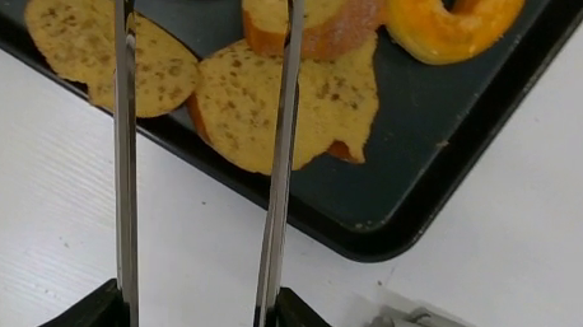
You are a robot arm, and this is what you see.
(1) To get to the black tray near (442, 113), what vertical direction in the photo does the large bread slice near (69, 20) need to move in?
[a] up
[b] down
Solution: b
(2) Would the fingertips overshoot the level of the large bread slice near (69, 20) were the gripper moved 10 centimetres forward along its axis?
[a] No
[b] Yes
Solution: a
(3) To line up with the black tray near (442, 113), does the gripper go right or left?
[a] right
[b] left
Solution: a
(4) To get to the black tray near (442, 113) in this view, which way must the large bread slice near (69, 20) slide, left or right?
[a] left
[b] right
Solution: b
